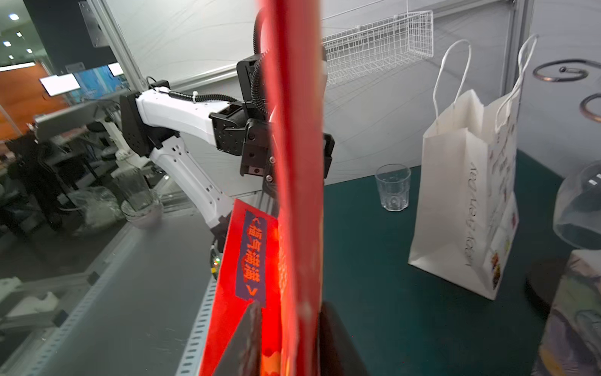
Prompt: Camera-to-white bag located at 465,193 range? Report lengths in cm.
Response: Approx. 41.5 cm

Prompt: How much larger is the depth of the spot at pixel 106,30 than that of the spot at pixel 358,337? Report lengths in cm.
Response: Approx. 18.4 cm

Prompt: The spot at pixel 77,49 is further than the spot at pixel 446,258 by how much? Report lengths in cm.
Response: Approx. 19.0 cm

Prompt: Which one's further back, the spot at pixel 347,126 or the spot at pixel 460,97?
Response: The spot at pixel 347,126

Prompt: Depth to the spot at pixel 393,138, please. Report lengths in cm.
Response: Approx. 79.6 cm

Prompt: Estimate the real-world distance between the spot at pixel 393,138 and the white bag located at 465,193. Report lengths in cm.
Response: Approx. 41.1 cm

